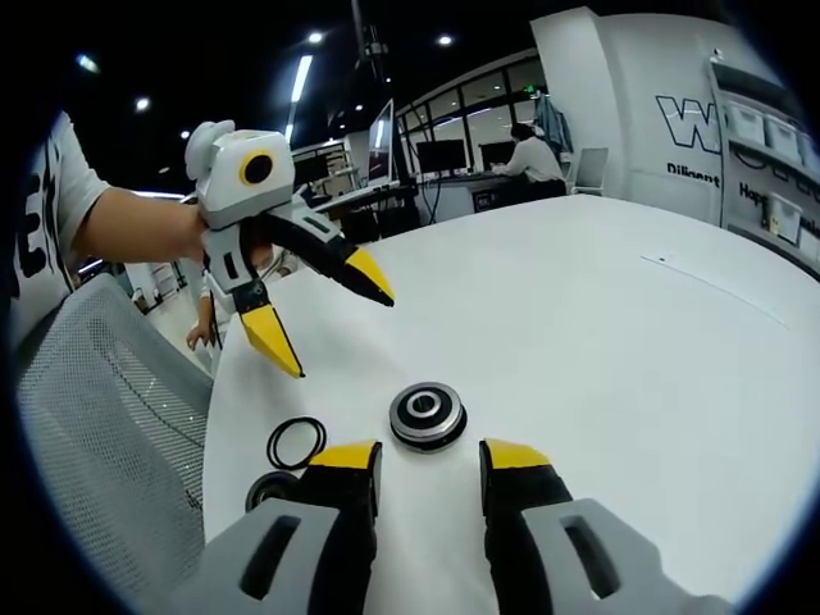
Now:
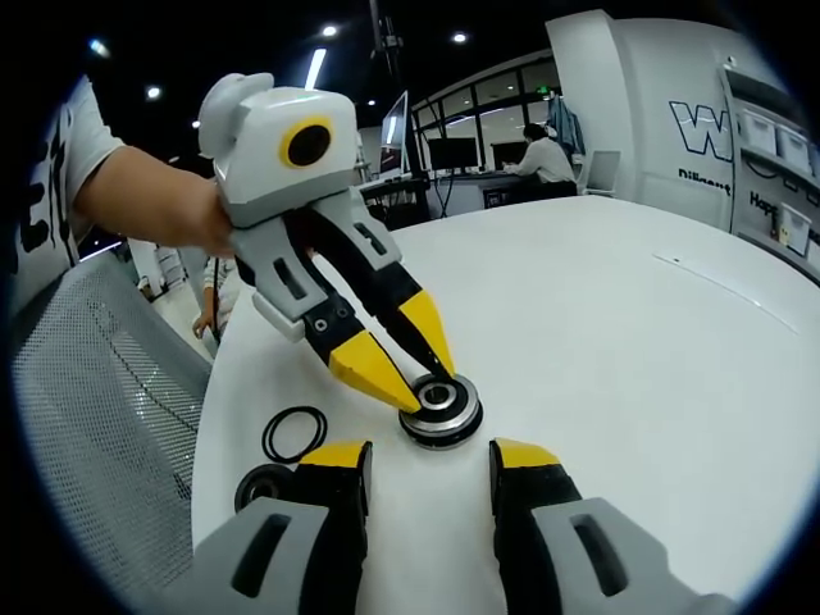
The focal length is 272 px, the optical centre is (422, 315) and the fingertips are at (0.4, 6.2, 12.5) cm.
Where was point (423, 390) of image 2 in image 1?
[411, 399]
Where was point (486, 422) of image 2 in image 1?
[471, 427]
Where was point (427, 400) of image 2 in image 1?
[414, 408]
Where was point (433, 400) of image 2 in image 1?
[420, 408]
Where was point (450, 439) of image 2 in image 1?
[437, 443]
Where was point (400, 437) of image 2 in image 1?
[392, 443]
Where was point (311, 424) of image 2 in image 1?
[312, 434]
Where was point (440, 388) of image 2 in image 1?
[426, 397]
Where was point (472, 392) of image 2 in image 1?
[455, 400]
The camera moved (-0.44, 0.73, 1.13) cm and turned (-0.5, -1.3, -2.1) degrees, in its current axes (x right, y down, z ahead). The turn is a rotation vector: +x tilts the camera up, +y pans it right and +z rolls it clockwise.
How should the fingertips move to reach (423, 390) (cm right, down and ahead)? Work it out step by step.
Same point in image 1: (411, 399)
Lens distortion: small
Corrected for the turn = (411, 399) rotated by (0.5, 1.3, 2.1) degrees = (414, 396)
Parallax in x = 414 - 423 = -9 px, too small to triangulate
Estimated depth ≈ 13.7 cm
Right of the camera = (x - centre x) · depth / focal length = (423 - 422) · 13.7 / 272 = 0.1 cm
Down from the camera = (y - centre y) · depth / focal length = (390 - 315) · 13.7 / 272 = 3.8 cm
From the fingertips = (right, down, depth) - fingertips = (0.1, 3.8, 13.7) - (0.4, 6.2, 12.5) = (-0.3, -2.4, 1.2) cm
Would the fingertips close on that exact spot? no
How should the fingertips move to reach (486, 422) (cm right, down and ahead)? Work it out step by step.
Same point in image 1: (471, 427)
Lens distortion: too large to triangulate
Estimated depth ≈ 13.5 cm
Right of the camera ≈ 3.4 cm
Down from the camera ≈ 5.7 cm
From the fingertips = (right, down, depth) - fingertips = (3.4, 5.7, 13.5) - (0.4, 6.2, 12.5) = (3.0, -0.5, 1.0) cm
Would the fingertips close on that exact spot? maybe
